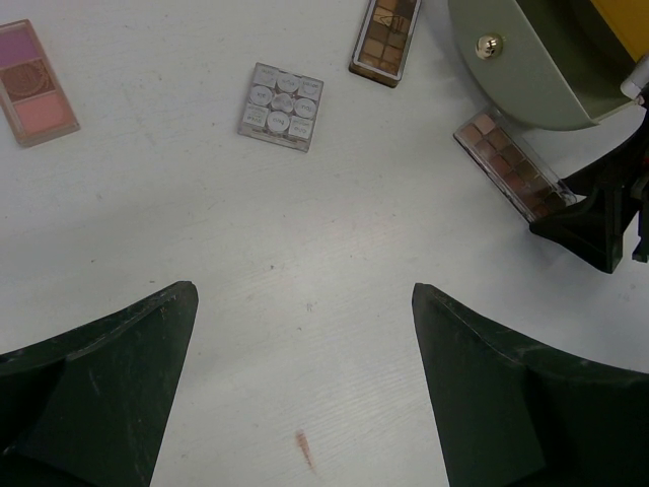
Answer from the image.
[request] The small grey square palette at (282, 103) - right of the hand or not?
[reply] No
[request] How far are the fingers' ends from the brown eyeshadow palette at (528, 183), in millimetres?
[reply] approx 338 millimetres
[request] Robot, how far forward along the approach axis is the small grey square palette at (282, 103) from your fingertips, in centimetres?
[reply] Close to 24 centimetres.
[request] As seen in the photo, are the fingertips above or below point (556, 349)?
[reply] In the photo, the fingertips are above point (556, 349).
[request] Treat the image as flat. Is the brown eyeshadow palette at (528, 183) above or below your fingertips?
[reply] The brown eyeshadow palette at (528, 183) appears above the fingertips in the image.
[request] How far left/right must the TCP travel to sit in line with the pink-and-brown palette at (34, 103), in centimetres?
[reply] For the pink-and-brown palette at (34, 103): 22 centimetres to the left.
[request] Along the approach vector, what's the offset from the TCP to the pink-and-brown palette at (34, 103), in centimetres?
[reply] Still 21 centimetres.
